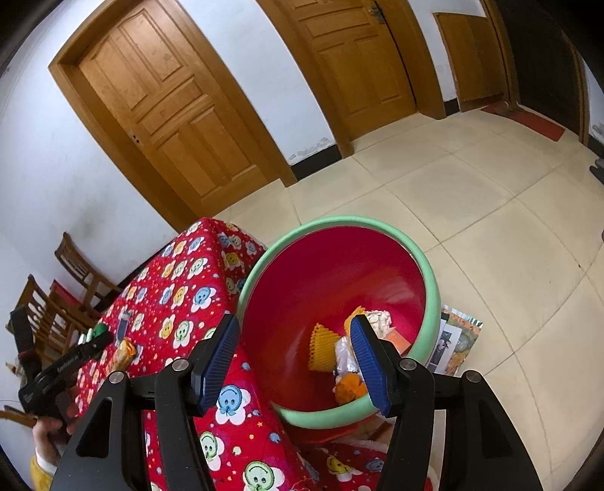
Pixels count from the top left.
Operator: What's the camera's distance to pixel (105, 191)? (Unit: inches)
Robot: 49.4
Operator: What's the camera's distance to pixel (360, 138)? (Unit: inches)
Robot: 62.3
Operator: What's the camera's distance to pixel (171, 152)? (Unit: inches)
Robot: 55.4
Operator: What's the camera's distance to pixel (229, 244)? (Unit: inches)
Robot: 18.5
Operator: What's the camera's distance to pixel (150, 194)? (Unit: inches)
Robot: 54.2
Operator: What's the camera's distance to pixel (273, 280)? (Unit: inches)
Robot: 13.1
